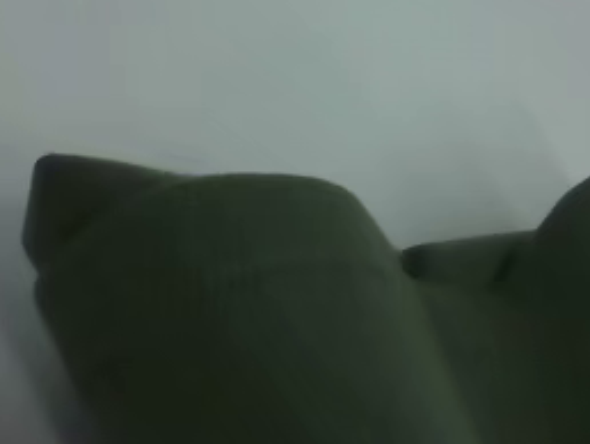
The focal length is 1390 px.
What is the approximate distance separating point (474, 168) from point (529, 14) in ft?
0.414

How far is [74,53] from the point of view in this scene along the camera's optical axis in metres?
0.322

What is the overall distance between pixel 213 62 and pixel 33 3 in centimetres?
6.0

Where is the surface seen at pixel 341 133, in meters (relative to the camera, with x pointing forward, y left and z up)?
(0.394, -0.013, 0.025)

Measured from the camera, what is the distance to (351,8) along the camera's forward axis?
439 millimetres

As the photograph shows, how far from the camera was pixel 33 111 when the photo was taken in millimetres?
301

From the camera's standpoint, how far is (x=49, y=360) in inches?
10.48

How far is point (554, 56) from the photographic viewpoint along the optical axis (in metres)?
0.542

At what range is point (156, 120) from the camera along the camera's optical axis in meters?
0.332

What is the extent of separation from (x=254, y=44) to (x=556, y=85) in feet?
0.590

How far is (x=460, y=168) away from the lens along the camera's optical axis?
1.430ft

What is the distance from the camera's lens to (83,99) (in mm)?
315

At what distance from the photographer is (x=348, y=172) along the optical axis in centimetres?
38.4

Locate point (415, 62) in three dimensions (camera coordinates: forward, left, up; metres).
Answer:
(0.451, -0.039, 0.051)

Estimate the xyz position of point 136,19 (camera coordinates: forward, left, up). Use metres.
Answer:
(0.348, 0.040, 0.051)
